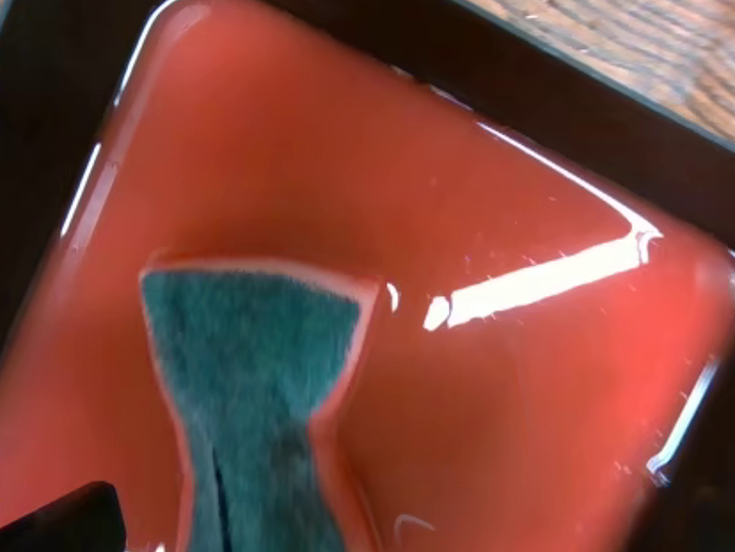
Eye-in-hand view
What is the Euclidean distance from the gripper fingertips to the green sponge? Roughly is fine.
2 inches

